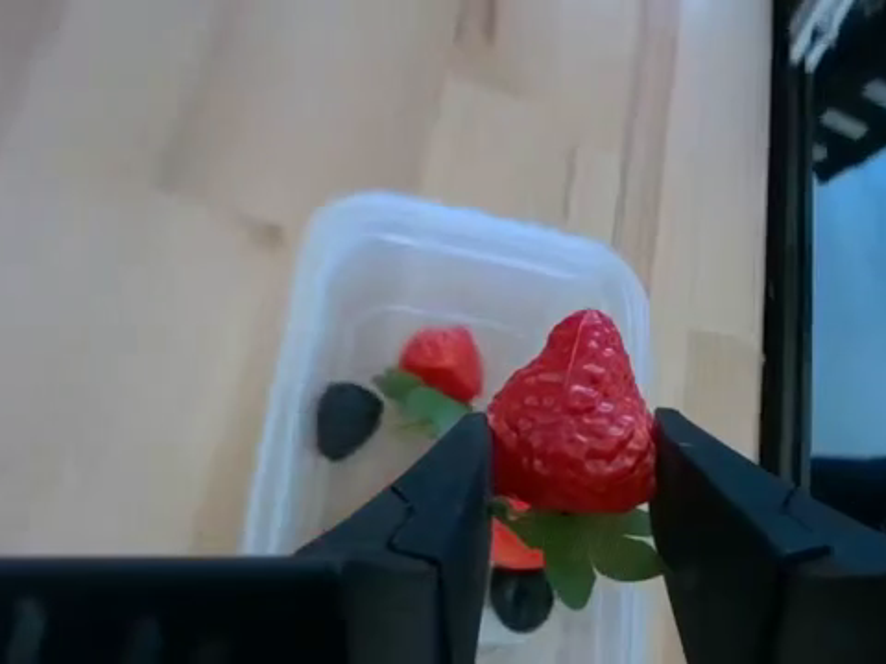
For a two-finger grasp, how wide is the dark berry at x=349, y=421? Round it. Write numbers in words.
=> Two centimetres
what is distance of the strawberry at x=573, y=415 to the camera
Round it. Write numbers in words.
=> Ten centimetres
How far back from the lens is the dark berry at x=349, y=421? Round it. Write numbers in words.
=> Twenty-one centimetres
